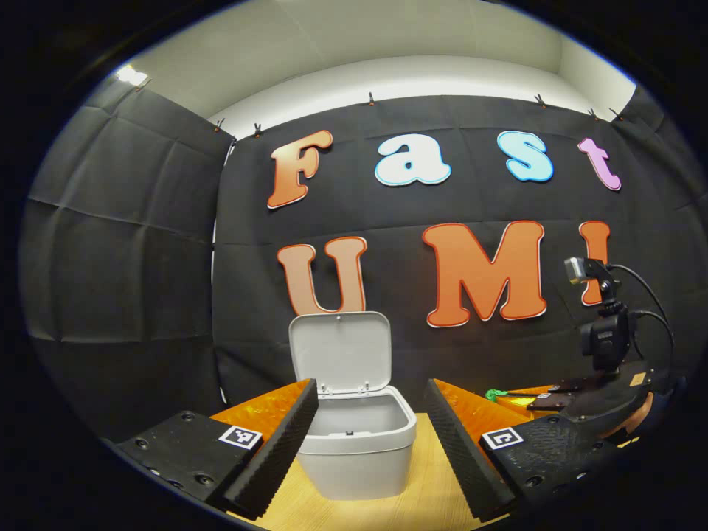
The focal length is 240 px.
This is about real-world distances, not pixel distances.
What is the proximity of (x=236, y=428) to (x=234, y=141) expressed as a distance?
1373mm

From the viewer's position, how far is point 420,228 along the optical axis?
679 millimetres

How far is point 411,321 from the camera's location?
0.67 m

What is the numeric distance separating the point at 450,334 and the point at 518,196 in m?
0.54

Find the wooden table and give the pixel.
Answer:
[431, 501]

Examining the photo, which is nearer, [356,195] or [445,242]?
[445,242]

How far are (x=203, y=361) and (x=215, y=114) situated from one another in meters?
1.85

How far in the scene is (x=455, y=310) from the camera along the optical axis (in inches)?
24.86

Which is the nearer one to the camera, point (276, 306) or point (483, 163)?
point (483, 163)

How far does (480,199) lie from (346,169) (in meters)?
0.47

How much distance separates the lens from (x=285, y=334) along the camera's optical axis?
31.42 inches

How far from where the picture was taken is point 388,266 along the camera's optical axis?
69.8 centimetres

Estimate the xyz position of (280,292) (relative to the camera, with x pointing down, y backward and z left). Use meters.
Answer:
(0.109, -0.818, 0.266)

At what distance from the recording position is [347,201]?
0.77 meters

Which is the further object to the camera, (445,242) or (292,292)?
(292,292)

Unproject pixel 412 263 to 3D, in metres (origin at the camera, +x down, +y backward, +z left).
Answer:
(-0.006, -0.679, -0.173)

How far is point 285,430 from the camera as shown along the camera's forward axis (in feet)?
0.26

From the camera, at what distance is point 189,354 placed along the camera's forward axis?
0.68 meters

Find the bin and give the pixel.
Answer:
(358,450)
